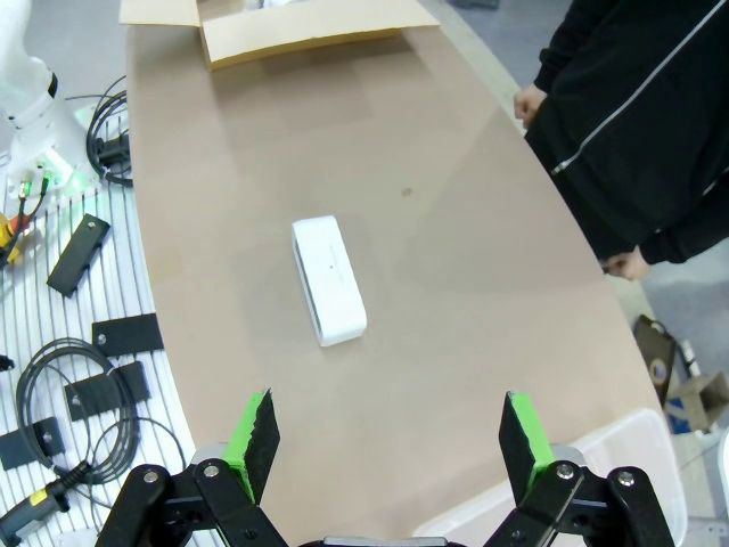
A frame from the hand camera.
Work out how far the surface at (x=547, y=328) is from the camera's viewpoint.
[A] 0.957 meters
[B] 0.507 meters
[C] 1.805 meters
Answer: [B] 0.507 meters
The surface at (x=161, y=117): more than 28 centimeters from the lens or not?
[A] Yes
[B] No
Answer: [A] Yes
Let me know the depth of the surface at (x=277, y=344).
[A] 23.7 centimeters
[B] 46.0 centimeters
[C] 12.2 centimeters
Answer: [B] 46.0 centimeters
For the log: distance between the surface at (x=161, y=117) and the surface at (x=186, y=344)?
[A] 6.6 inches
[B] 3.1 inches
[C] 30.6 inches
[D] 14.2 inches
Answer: [D] 14.2 inches
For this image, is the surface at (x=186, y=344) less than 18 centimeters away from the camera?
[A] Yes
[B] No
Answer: [B] No
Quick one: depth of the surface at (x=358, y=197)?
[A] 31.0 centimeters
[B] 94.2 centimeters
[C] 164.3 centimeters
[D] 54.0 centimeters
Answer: [D] 54.0 centimeters
